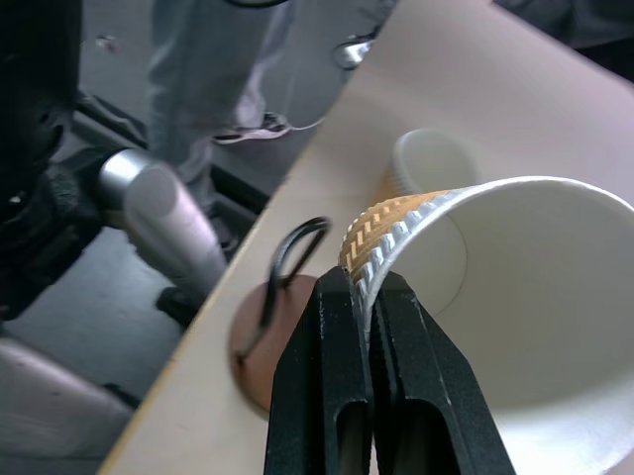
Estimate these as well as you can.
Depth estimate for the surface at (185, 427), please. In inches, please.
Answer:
9.9
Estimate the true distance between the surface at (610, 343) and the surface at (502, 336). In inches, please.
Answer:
1.3
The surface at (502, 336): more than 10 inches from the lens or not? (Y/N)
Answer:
N.
